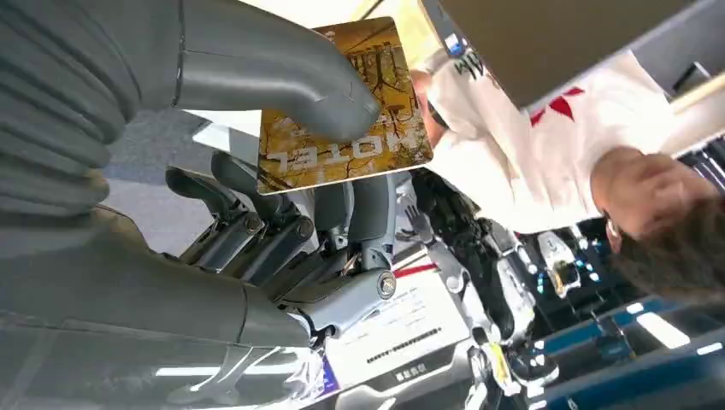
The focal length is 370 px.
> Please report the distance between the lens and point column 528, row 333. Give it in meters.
1.92
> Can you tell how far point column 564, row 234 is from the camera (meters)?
3.95
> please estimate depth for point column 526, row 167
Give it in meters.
0.75
